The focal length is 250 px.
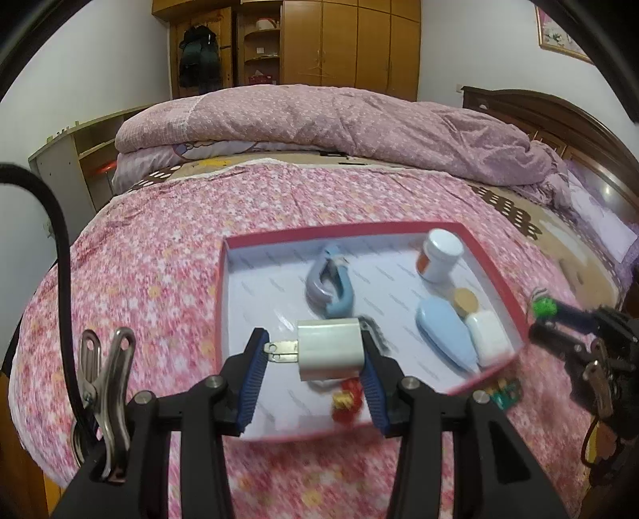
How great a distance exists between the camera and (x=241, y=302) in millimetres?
207

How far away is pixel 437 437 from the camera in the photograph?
4.8 centimetres

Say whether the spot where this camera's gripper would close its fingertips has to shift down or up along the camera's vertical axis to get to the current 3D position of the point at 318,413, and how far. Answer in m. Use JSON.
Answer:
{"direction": "down", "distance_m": 0.064}

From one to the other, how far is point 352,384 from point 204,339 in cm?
12.1

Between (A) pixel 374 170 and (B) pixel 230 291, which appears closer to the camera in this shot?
(B) pixel 230 291

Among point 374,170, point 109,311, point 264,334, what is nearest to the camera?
point 264,334

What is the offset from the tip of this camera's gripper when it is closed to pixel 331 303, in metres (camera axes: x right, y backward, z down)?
(0.017, -0.064, -0.011)

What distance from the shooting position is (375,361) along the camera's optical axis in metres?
0.089

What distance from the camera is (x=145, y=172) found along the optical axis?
0.574 m

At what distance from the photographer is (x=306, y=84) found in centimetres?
207.1

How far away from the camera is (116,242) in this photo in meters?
0.272

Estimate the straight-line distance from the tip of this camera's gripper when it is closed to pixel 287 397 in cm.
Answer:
6.4

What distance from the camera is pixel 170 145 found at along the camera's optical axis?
570 millimetres

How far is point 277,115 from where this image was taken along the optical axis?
1.872ft

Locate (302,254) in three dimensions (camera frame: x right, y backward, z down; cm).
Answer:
(-0.8, -24.7, -1.9)

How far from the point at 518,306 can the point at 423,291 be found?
0.367 feet

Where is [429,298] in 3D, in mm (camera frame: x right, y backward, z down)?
(110, -208, 23)

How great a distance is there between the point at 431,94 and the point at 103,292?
3.138 meters

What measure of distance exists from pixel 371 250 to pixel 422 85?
10.213ft

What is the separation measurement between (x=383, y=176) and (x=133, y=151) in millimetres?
754

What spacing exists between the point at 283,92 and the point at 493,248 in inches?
27.62

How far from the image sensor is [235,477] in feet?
0.388

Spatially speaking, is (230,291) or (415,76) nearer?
(230,291)

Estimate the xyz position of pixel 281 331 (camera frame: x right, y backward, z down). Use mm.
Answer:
(-23, -192, 47)

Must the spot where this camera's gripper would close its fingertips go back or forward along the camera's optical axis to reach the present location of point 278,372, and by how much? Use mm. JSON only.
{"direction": "forward", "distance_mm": 41}

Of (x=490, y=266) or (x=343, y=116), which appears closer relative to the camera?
(x=490, y=266)

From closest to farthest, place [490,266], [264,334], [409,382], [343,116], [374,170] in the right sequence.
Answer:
[409,382] < [264,334] < [490,266] < [374,170] < [343,116]
